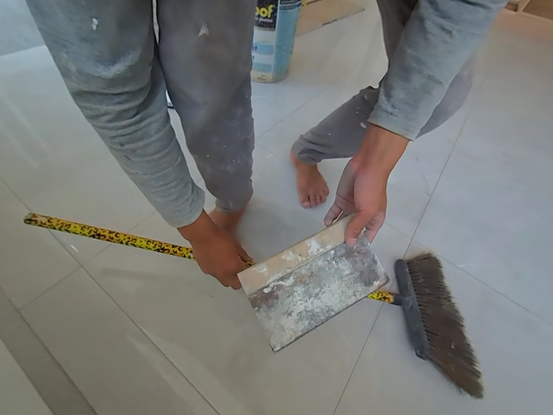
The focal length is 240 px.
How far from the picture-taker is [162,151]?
0.303 meters

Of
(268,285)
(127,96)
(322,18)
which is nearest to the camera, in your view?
(127,96)

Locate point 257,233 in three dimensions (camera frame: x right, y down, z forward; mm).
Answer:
(-68, 94, 856)

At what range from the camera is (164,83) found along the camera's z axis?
0.279m

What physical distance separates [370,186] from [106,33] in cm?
32.0

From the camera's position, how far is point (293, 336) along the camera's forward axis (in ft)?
1.037

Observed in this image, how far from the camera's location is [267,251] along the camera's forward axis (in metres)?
0.847

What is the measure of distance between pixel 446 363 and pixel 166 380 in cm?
53.1

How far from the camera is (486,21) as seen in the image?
25.5cm

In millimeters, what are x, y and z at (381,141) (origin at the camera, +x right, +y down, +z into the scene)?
(143, -89, 321)

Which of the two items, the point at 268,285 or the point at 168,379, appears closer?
the point at 268,285

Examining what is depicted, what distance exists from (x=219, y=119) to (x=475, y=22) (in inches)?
12.56

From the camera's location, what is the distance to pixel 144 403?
1.320ft

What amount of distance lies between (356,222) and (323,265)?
7.8cm

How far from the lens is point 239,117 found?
367mm

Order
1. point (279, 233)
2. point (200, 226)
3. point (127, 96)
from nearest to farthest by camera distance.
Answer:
point (127, 96) < point (200, 226) < point (279, 233)

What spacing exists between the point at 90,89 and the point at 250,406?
0.528 metres

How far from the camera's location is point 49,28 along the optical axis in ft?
0.659

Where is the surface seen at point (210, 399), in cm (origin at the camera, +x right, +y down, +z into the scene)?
(-11.8, 34.5, 42.4)

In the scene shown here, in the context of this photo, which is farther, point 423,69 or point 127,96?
point 423,69

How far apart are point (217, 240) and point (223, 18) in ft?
1.046

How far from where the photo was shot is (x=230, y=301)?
0.532 metres

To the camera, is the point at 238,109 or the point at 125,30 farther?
the point at 238,109
